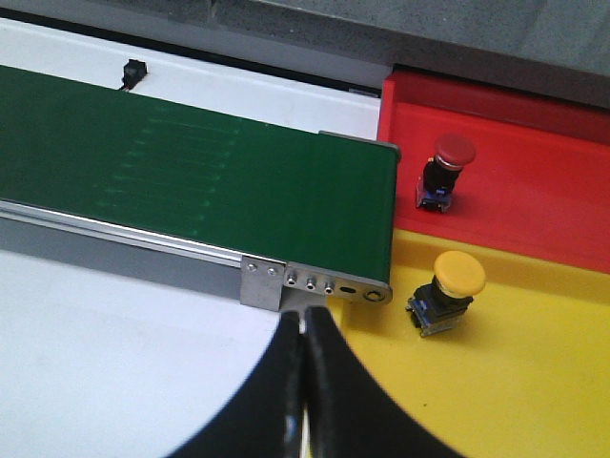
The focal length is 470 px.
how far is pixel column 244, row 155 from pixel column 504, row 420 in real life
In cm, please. 29.3
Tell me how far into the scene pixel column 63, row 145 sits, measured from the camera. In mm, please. 389
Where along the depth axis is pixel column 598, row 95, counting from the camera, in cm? 53.0
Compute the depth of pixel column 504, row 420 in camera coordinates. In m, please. 0.355
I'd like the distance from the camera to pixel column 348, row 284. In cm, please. 34.2
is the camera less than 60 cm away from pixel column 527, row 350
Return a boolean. True
